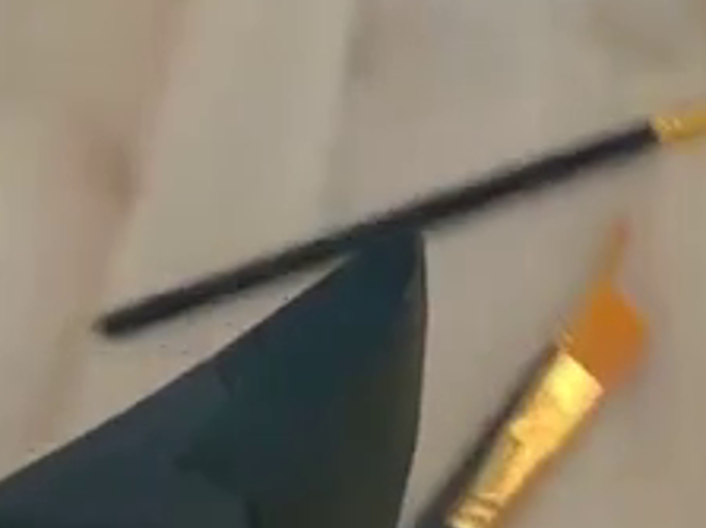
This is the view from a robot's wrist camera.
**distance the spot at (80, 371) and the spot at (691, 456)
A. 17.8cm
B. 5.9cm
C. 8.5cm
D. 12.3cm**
D

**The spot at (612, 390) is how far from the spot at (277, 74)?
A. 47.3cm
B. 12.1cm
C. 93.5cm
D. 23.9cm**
B

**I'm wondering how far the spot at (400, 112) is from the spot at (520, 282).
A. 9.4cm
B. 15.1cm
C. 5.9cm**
C

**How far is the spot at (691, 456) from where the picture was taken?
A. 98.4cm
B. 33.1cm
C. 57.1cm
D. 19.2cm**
D

